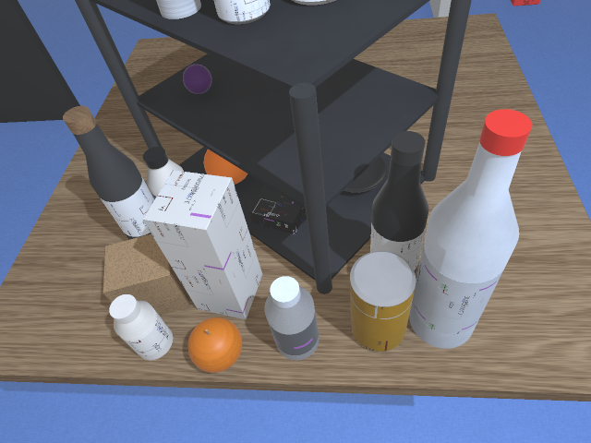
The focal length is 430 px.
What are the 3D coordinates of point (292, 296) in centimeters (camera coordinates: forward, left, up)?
(43.1, 0.3, -7.5)

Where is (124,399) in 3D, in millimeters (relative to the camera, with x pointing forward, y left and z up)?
(1444, 574, -596)

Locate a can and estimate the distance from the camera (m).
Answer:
(380, 299), 0.420 m

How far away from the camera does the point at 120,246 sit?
0.547m

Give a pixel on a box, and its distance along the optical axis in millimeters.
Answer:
(206, 241), 425 millimeters

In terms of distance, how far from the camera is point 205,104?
0.597 m

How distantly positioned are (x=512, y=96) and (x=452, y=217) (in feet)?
1.768

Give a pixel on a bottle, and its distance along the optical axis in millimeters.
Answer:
[470, 237], 354 millimeters

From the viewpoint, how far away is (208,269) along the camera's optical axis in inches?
18.62

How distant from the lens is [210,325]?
1.623 ft

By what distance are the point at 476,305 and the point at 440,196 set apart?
0.259 m

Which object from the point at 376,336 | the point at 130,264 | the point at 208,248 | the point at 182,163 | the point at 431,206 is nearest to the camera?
the point at 208,248

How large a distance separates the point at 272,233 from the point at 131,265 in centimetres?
20.2

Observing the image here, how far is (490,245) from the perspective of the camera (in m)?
0.354

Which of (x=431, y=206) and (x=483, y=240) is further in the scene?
(x=431, y=206)

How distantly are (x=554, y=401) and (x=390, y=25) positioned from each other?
4.439 ft

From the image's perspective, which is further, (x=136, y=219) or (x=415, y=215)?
(x=136, y=219)

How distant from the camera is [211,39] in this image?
1.326 feet

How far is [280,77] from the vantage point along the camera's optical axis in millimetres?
352

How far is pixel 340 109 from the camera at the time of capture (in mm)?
558
